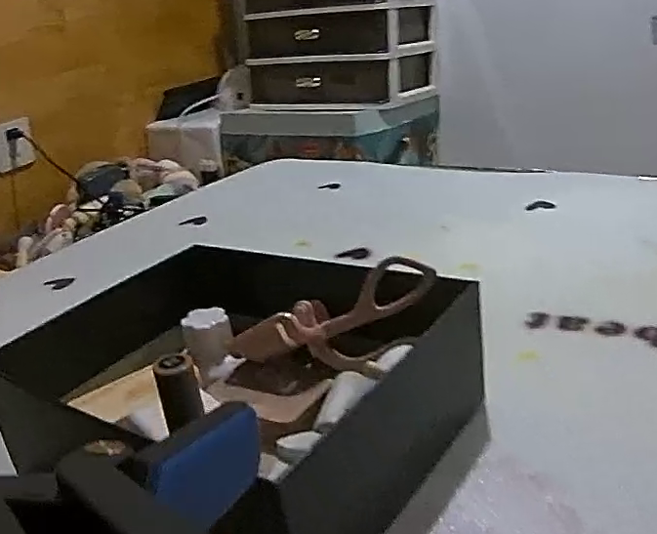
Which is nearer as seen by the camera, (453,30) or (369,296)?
(369,296)

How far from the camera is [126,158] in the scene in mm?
1391

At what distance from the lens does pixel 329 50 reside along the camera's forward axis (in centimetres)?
128.8

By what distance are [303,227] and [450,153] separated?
84.4 cm

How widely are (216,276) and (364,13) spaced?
0.910 metres

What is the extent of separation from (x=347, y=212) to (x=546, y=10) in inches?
30.88

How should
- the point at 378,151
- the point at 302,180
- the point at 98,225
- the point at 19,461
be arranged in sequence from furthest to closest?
the point at 378,151 > the point at 98,225 > the point at 302,180 > the point at 19,461

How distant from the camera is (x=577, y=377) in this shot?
379mm

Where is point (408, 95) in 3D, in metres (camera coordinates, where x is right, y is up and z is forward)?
(0.144, 0.318, 1.322)

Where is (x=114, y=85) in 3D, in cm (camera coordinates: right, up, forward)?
(-45.1, 35.8, 141.9)

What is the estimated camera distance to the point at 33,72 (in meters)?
1.258

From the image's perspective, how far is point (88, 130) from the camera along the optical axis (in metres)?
1.380

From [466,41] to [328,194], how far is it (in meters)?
0.742

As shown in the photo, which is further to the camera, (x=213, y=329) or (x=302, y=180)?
(x=302, y=180)

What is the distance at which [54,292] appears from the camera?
0.589 m

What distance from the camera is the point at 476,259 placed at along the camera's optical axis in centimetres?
56.1

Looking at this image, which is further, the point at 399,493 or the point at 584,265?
the point at 584,265

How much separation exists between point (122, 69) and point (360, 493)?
133.5cm

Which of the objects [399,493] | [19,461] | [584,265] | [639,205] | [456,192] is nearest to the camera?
[399,493]

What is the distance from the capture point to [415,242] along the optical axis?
616mm

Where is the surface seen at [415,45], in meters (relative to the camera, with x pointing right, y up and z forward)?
(0.154, 0.416, 1.318)

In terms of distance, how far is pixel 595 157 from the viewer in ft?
4.214

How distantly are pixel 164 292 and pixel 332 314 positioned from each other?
0.106 metres
